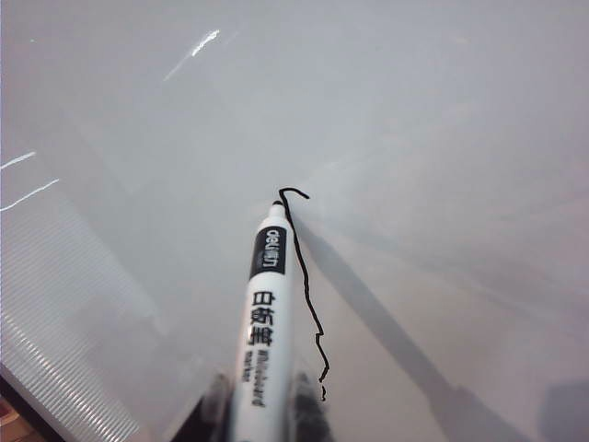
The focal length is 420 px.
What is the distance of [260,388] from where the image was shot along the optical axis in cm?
8.6
